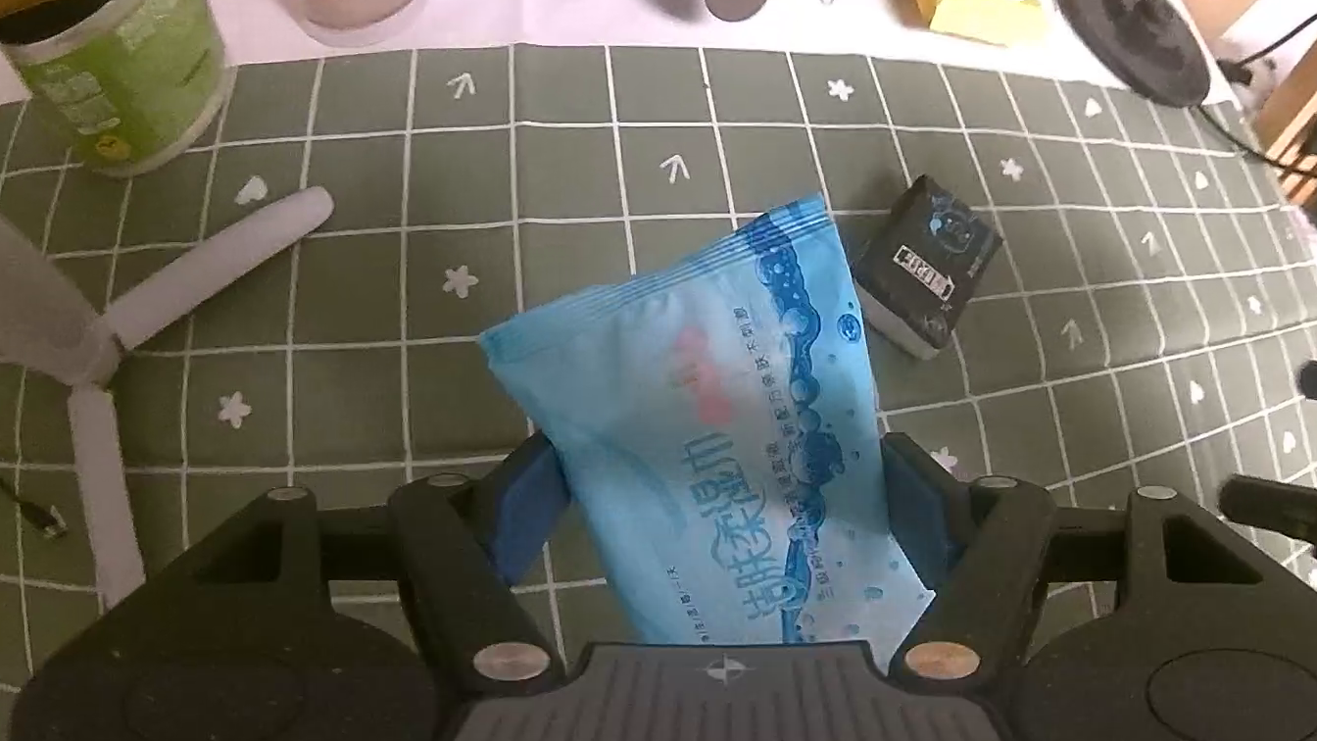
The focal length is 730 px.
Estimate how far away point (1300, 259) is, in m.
0.447
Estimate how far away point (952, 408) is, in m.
0.315
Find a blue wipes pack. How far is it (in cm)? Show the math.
Location: (706, 401)
Opposite edges: (592, 535), (875, 419)
Apparent span = √((875 - 592)² + (535 - 419)²) = 306 px
True span ≈ 6.1 cm
Depth = focal length · true span / apparent span = 730 · 6.1 / 306 = 14.6 cm
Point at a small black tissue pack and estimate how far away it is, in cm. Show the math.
Location: (923, 264)
Opposite edges: (876, 236), (968, 298)
Apparent span = √((968 - 876)² + (298 - 236)²) = 111 px
True span ≈ 5.0 cm
Depth = focal length · true span / apparent span = 730 · 5.0 / 111 = 32.9 cm
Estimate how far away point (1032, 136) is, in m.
0.404
